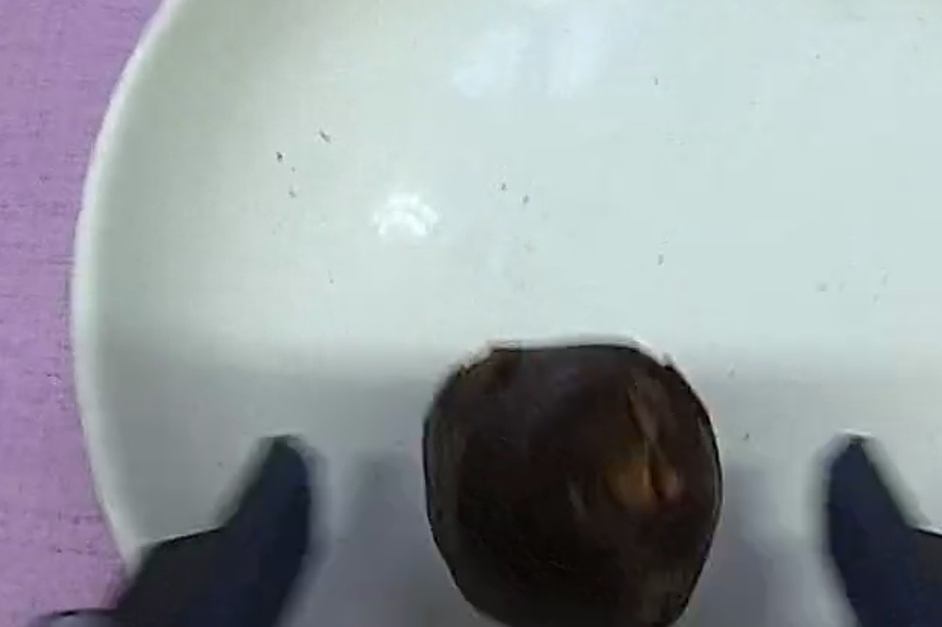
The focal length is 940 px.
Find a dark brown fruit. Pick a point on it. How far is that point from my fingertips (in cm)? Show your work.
Where the fingertips would meet: pixel (563, 465), depth ≈ 13.1 cm
Dark brown fruit: pixel (575, 472), depth ≈ 11.7 cm
Forward = object depth - fingertip depth = 11.7 - 13.1 = -1.4 cm
Right of the fingertips ≈ 0.1 cm
Down from the fingertips ≈ -0.3 cm
Total distance = √(forward² + right² + down²) = √((-1.4)² + 0.1² + (-0.3)²) = 1.4 cm
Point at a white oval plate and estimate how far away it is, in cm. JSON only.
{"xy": [734, 75], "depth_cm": 20.0}
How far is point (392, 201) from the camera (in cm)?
17.3
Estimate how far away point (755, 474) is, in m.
0.156
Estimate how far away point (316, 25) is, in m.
0.181
